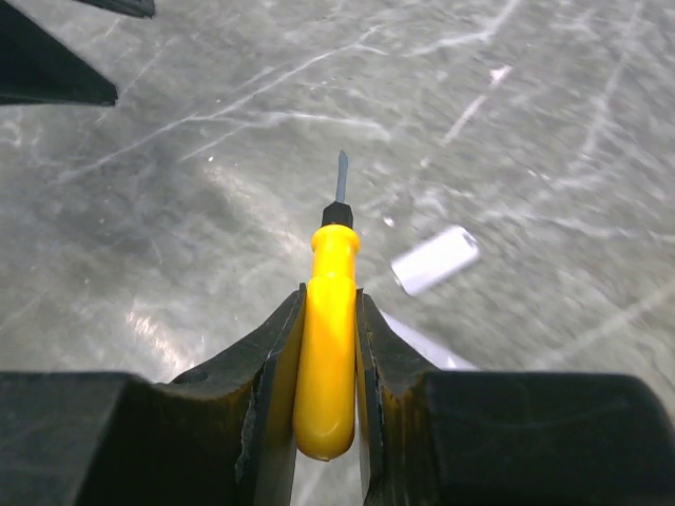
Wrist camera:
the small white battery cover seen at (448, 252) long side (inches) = 2.5
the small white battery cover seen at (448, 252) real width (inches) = 1.2
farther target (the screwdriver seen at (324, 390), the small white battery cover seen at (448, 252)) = small white battery cover
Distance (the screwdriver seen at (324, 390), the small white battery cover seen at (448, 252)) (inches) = 8.2
